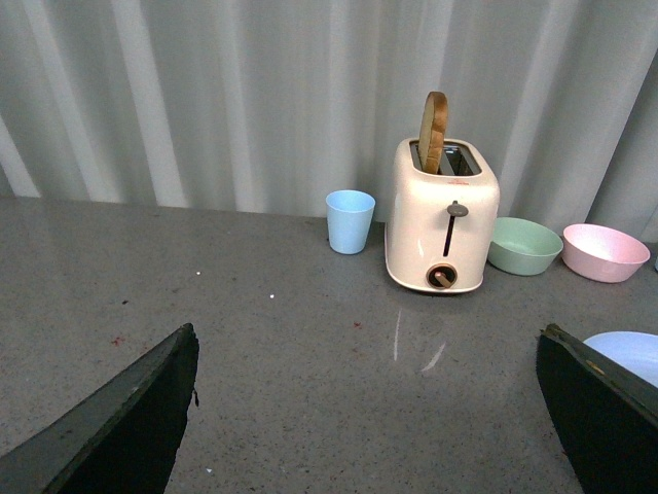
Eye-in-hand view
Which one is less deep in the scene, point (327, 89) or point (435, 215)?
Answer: point (435, 215)
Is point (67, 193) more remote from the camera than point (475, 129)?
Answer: yes
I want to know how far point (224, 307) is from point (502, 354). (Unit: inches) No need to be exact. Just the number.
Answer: 14
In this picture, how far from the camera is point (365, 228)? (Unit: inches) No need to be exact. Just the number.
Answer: 25
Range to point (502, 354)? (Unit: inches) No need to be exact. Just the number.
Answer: 19
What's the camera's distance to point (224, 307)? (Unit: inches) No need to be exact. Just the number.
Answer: 21
